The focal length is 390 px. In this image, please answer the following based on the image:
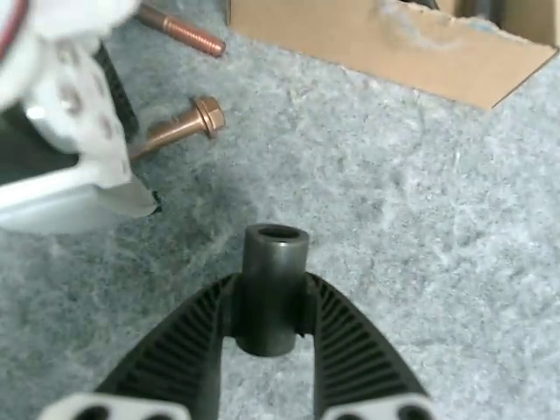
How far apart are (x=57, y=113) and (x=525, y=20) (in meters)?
0.224

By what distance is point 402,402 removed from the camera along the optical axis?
0.243ft

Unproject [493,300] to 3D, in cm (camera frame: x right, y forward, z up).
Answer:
(9.4, 18.3, -4.2)

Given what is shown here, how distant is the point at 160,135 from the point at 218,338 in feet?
0.345

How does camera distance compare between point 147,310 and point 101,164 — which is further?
point 147,310

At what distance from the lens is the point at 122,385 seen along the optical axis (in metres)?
0.077

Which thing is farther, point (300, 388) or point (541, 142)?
point (541, 142)

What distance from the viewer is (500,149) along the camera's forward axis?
21.2 centimetres

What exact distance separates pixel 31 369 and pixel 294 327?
0.335 feet

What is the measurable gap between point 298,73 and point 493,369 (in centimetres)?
16.7

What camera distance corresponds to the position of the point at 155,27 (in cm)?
19.5

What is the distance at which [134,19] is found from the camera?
0.198 metres

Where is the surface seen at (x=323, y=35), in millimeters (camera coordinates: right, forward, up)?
(16, 193, 85)

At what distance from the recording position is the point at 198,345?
0.303ft

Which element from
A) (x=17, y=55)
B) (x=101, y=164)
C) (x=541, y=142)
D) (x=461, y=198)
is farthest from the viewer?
(x=541, y=142)

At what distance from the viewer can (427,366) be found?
0.168 meters

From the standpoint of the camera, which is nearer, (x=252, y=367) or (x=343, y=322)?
(x=343, y=322)

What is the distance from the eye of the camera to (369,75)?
213 millimetres

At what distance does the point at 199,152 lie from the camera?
0.181 meters

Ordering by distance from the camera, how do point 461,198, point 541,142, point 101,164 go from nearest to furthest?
1. point 101,164
2. point 461,198
3. point 541,142

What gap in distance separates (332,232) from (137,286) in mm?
86

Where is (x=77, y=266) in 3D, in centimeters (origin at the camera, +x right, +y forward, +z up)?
(-8.5, 15.8, -2.2)
